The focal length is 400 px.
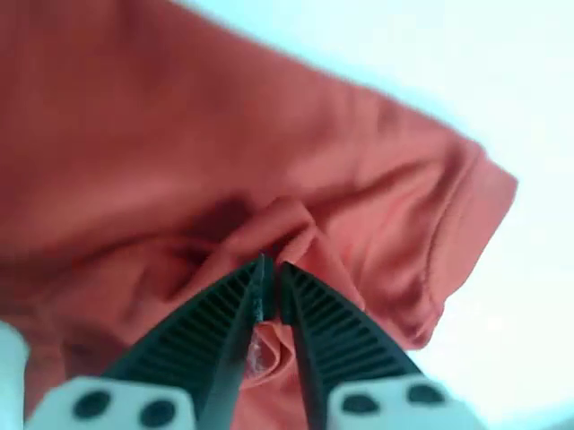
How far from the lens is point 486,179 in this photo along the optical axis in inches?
6.66

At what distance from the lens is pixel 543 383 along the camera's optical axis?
0.196m

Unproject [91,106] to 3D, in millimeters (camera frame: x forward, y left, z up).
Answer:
(154, 77, 42)

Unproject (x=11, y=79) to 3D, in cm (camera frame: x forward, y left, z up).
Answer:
(15.0, 10.6, 5.1)

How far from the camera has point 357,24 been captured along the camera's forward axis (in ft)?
0.515

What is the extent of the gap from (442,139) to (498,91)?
30mm

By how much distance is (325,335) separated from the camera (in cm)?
9.7

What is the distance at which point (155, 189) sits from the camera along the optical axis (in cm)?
15.9

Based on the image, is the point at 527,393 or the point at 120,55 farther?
the point at 527,393

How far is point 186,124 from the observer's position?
158 millimetres

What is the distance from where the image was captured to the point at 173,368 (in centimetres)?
8.5

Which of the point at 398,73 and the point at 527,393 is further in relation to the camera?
the point at 527,393

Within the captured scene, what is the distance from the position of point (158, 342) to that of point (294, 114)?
0.339 ft

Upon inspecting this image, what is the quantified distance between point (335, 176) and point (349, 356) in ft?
0.288

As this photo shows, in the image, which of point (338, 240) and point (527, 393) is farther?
point (527, 393)

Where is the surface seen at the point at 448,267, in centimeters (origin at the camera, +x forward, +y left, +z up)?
(17.1, -6.5, -2.2)

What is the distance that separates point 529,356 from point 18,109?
9.60 inches

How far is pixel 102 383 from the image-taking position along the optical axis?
0.251 feet

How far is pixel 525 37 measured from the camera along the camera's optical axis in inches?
6.38

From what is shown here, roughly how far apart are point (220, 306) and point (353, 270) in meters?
0.075
